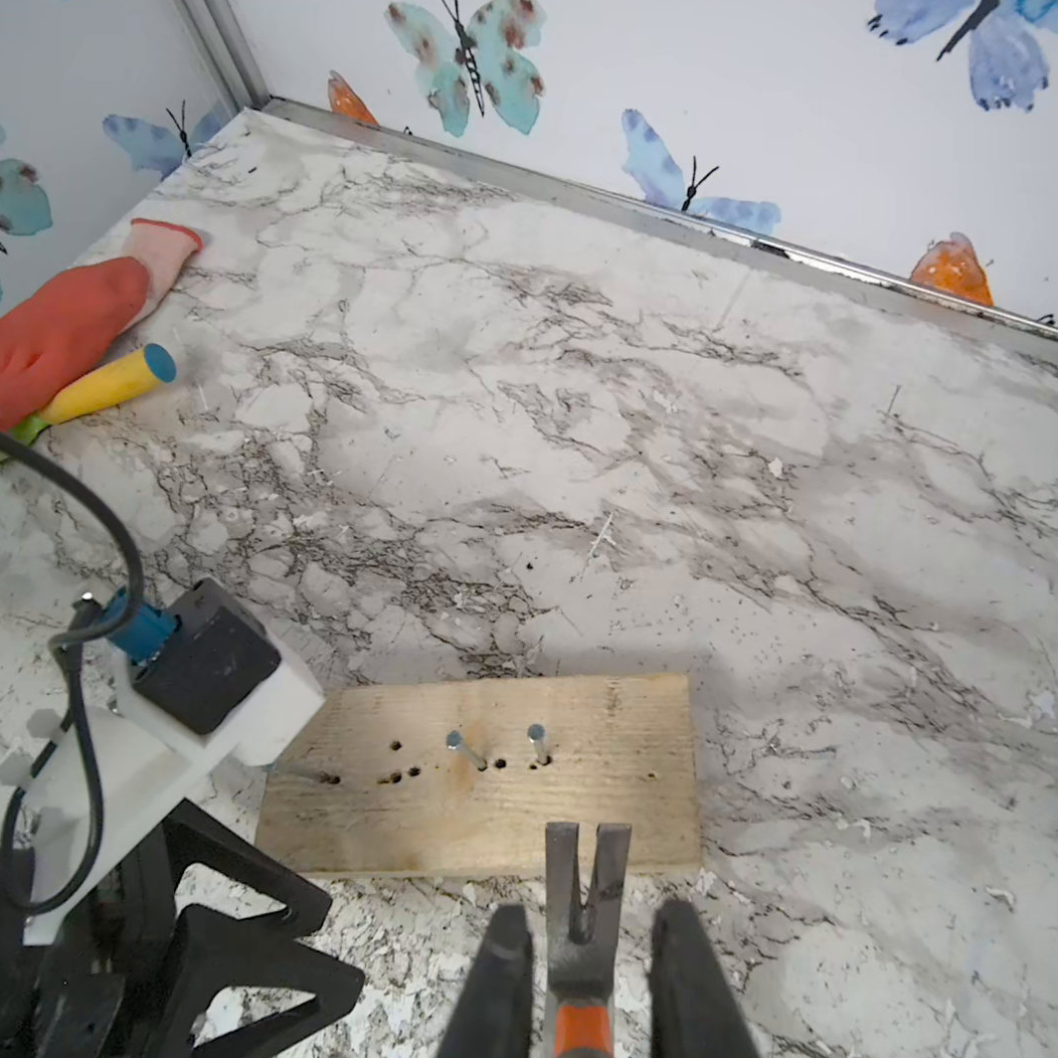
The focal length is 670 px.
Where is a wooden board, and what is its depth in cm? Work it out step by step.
Pixel: (415, 813)
Edge pixels: (268, 786), (694, 772)
Span in pixels = sqrt((694 - 268)^2 + (786 - 772)^2) = 426 px
True span ≈ 19.6 cm
Distance from the camera = focal length * true span / span in pixels = 670 * 19.6 / 426 = 30.8 cm
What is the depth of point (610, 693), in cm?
31.6
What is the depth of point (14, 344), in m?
0.468
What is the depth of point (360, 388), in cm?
46.4
